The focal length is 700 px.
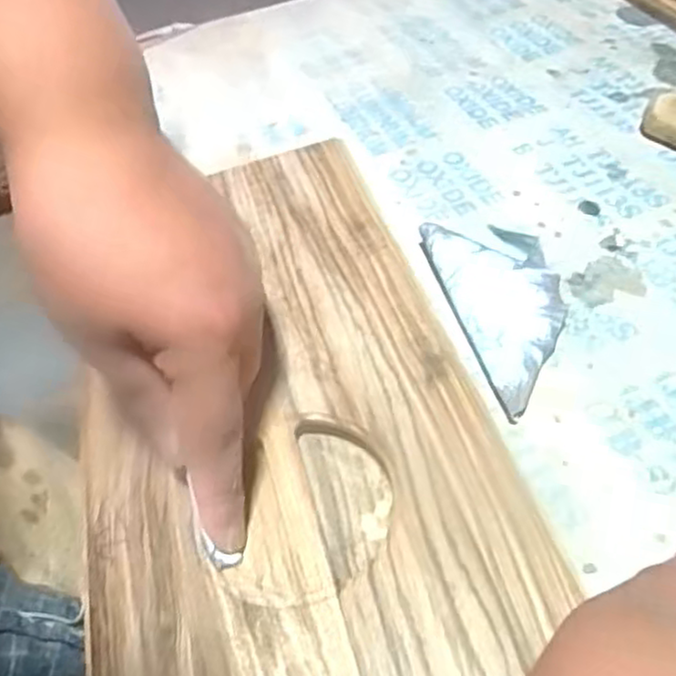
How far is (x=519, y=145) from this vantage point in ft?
1.371

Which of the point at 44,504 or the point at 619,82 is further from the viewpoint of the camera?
the point at 619,82

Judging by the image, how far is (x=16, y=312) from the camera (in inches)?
73.84

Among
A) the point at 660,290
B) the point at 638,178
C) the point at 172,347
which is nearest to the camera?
the point at 172,347

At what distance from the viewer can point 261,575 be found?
0.247 m

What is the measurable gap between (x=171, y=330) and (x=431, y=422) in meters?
0.106

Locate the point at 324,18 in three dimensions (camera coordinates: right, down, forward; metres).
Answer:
(-0.011, -0.256, 0.559)

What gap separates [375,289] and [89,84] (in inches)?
5.83

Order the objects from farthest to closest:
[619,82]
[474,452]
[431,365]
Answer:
1. [619,82]
2. [431,365]
3. [474,452]

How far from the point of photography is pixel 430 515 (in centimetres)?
23.8

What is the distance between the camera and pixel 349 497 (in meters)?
0.261

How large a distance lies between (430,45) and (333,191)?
222 millimetres

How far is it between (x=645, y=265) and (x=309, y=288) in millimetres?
164

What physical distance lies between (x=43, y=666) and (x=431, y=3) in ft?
1.745

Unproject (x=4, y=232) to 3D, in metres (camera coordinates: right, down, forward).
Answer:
(-0.882, -0.278, 1.844)

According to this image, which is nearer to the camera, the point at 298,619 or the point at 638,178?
the point at 298,619

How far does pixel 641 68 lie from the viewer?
46.8cm

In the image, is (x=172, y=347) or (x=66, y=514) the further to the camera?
(x=66, y=514)

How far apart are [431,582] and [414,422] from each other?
6.2cm

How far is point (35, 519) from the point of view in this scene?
0.323m

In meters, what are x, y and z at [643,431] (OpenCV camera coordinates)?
(0.121, 0.037, 0.277)

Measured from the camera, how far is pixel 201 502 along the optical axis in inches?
9.48

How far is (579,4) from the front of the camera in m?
0.547
